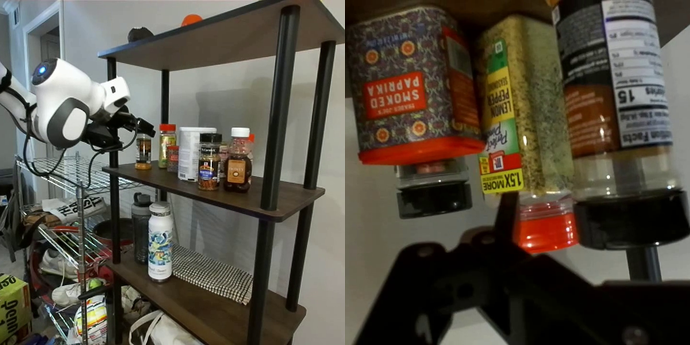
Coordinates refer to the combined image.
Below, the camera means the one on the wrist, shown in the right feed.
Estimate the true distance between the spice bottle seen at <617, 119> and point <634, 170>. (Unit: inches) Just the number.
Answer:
0.9
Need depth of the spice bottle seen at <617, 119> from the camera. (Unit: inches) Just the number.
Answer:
5.7
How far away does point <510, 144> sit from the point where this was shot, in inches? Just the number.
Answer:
8.5
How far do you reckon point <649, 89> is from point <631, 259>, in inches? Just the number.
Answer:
8.5
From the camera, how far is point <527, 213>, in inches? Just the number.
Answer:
8.8
